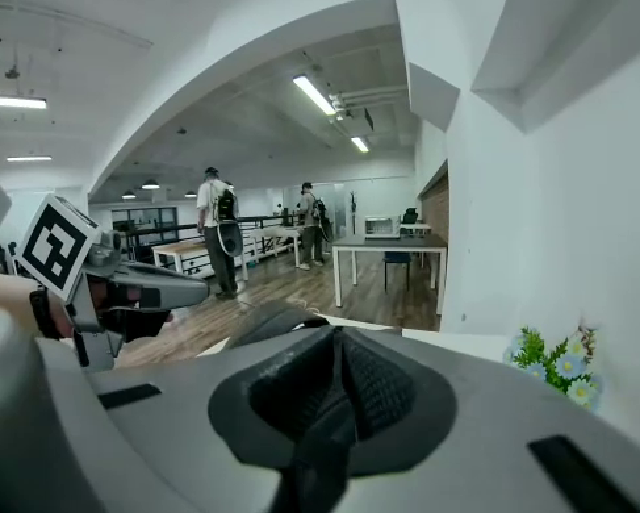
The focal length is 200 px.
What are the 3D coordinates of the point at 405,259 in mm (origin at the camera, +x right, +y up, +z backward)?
(1256, -68, -2783)

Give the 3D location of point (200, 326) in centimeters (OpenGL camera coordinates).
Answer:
(-145.4, -88.0, -223.3)

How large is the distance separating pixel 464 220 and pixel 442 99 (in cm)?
47.7

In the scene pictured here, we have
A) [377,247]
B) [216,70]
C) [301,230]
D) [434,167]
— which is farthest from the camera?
[301,230]

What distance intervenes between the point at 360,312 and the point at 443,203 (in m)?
1.64

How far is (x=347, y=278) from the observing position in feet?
11.74

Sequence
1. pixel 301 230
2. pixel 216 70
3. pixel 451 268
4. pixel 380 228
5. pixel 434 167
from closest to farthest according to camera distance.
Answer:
pixel 451 268
pixel 216 70
pixel 434 167
pixel 380 228
pixel 301 230

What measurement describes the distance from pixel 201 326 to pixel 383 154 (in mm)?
5513

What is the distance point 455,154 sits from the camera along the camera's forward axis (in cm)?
63.7

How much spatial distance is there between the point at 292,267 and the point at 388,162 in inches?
149.30

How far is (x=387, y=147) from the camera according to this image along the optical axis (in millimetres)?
4805

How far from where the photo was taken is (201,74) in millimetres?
1011

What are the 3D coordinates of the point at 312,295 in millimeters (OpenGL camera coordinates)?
(-122, -593, -3043)

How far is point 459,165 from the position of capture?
0.60 metres

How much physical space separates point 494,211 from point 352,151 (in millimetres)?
5269

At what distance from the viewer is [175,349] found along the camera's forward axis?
1776 millimetres

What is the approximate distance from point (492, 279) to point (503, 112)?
0.54 m

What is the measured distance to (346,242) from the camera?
2.34 meters

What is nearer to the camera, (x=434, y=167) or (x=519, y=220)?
(x=519, y=220)

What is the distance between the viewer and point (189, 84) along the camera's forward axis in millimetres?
1105

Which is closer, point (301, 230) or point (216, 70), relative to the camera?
point (216, 70)

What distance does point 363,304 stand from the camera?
8.461 feet
